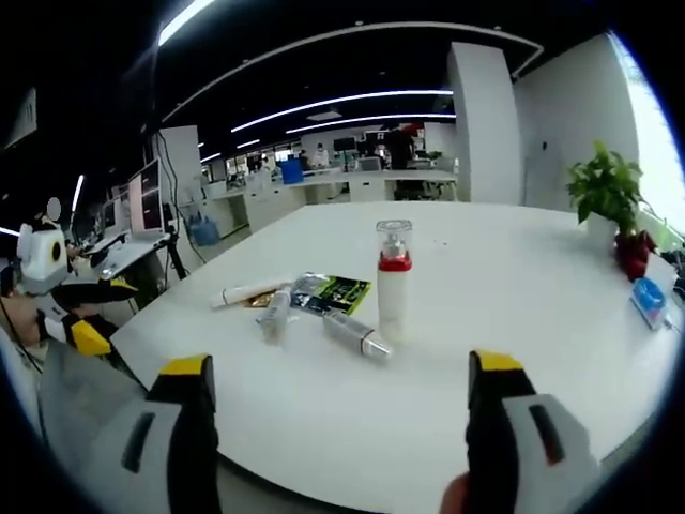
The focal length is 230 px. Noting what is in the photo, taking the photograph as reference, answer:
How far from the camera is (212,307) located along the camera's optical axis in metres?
0.41

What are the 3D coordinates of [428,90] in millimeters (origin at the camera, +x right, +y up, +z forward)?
(1808, 3393, 3419)

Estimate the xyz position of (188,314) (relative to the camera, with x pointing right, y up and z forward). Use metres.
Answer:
(-0.327, -0.126, 0.393)

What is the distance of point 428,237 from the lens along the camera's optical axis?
62.5 centimetres

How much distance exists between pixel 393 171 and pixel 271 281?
10.234 ft

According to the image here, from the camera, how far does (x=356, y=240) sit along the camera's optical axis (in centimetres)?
66.8

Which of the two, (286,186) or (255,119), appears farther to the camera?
(255,119)

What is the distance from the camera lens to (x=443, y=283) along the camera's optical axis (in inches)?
15.84

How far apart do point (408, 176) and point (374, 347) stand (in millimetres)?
2620

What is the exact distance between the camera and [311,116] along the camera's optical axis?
4.89m

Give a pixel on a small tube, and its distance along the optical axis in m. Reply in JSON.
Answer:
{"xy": [276, 310], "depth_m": 0.337}

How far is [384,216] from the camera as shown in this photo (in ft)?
2.84

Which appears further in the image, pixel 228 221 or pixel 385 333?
pixel 228 221

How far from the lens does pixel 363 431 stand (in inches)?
6.97

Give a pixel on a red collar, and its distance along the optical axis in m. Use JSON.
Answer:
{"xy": [394, 263], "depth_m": 0.238}

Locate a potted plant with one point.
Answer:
(607,186)

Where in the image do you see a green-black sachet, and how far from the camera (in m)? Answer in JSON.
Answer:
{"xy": [338, 292], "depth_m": 0.417}

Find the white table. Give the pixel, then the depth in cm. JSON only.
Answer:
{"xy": [514, 321], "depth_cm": 26.7}

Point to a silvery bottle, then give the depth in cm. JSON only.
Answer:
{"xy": [356, 334], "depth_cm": 27.9}

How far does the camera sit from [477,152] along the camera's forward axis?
2049 mm

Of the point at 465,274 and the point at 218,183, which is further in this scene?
the point at 218,183

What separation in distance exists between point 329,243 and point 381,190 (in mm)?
1877

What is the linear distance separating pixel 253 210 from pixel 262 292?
2851 millimetres
